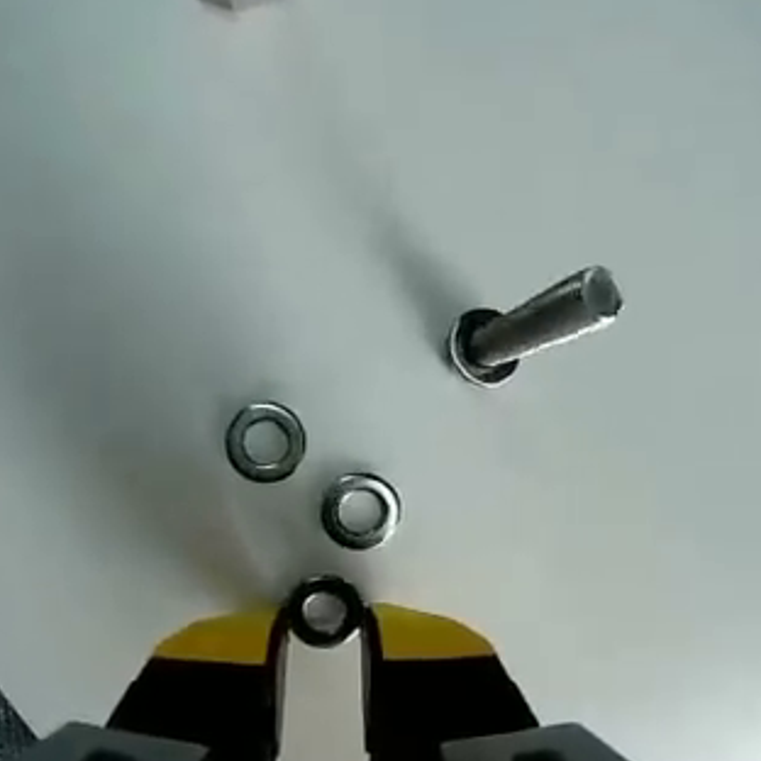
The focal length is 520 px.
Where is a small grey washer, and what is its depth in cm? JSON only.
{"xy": [257, 413], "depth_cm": 12.6}
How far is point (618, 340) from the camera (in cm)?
13.0
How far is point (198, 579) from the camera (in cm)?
12.3
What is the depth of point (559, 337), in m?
0.08
